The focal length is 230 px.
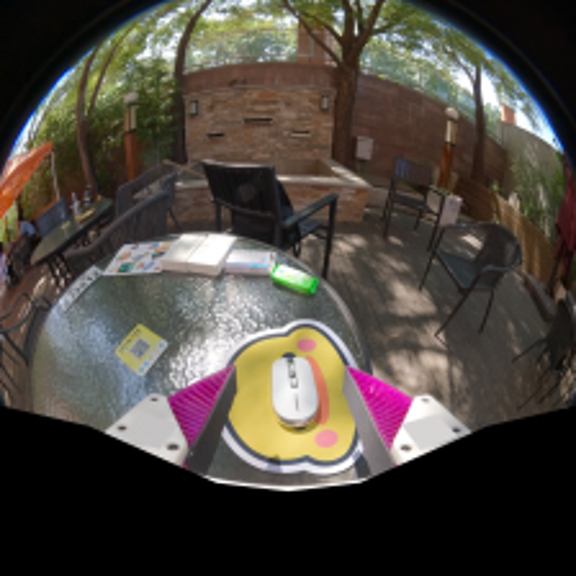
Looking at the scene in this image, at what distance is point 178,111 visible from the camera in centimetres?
252.4

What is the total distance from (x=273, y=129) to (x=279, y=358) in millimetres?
3981

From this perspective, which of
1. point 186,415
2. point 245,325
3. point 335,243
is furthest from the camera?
point 335,243

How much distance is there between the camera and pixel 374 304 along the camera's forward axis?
145.8 cm

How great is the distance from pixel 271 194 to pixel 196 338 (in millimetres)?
685

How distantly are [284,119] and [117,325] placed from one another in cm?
397.6

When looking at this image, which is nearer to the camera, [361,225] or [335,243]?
[335,243]

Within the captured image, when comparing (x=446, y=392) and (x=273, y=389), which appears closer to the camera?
(x=273, y=389)

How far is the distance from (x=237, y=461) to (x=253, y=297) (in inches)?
11.36

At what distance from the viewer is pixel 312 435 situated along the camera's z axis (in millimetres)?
232

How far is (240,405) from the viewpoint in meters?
0.261

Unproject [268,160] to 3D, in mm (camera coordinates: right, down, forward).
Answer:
(-347, -2232, 3517)

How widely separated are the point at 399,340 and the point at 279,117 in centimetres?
374.7

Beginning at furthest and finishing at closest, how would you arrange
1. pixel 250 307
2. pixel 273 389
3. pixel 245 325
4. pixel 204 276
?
pixel 204 276, pixel 250 307, pixel 245 325, pixel 273 389

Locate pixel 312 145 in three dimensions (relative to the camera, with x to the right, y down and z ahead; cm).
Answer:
(42.3, -249.9, 337.9)

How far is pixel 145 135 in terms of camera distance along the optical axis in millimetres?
2255

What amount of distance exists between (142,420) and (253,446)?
202 mm

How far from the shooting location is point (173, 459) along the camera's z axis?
0.053m

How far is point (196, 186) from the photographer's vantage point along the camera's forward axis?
80.33 inches

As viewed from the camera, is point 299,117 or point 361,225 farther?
point 299,117

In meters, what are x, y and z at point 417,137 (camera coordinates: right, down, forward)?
(2.688, -3.109, 3.257)

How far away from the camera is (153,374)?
27.9 centimetres

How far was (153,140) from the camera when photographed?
8.026 feet
